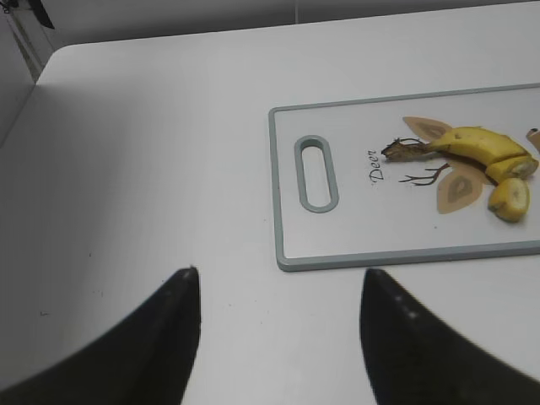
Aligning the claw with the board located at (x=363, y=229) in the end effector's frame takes 8.4 cm right and 10.3 cm down.
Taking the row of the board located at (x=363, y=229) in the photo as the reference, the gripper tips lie below it.
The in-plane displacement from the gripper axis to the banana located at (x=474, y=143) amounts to 20.2 cm right and 3.2 cm down.
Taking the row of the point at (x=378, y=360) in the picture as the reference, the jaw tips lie above it.
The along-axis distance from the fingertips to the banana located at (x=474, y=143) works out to 31.4 cm.
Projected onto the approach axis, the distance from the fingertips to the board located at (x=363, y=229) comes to 26.0 cm.
